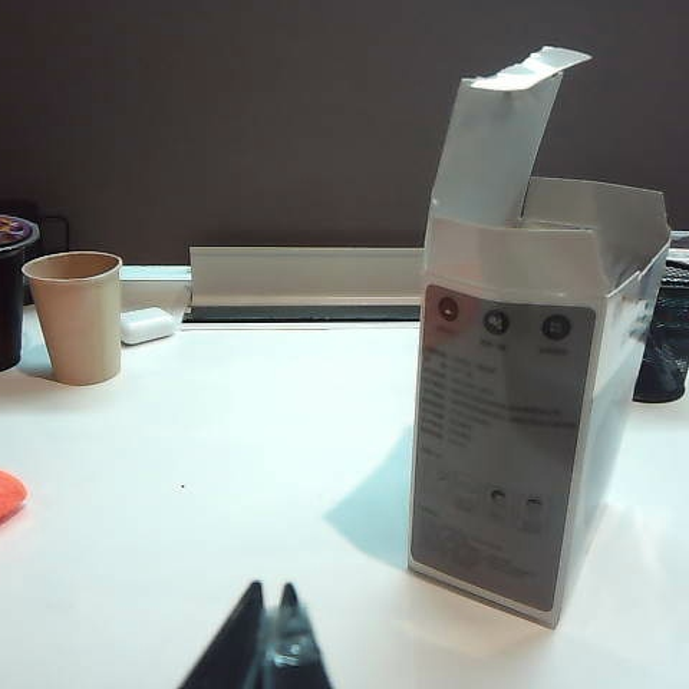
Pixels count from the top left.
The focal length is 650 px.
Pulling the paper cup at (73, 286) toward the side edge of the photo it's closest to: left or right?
left

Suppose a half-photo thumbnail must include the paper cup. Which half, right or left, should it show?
left

